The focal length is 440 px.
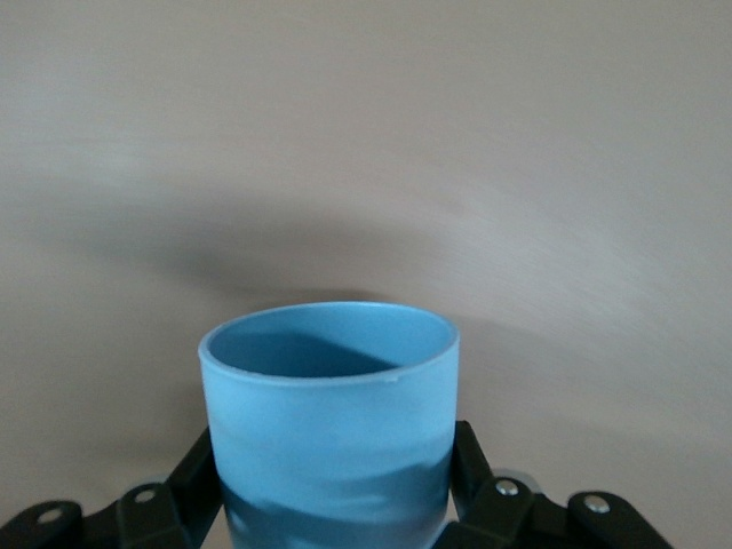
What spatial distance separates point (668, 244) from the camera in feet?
0.621

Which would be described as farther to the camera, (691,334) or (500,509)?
(691,334)

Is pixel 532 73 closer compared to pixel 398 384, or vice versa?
pixel 398 384

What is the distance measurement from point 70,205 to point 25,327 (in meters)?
0.062

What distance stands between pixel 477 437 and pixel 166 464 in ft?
0.478

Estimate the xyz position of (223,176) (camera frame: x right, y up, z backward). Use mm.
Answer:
(-65, 45, -199)

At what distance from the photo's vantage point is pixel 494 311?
195 millimetres

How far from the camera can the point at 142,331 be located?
0.671ft

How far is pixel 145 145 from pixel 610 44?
0.683 ft

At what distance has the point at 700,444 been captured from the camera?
193 millimetres

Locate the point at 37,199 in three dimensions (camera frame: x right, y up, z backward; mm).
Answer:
(-154, 36, -204)

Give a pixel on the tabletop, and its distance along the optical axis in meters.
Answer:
(572, 172), 0.190 meters

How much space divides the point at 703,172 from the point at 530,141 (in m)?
0.075

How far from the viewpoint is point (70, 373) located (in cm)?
20.7

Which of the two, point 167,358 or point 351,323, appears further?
point 167,358

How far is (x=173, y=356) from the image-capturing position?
204 mm

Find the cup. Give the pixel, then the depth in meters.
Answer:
(332, 424), 0.102 meters

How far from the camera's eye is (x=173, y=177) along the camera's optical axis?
0.200 meters

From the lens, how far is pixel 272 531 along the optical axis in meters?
0.111
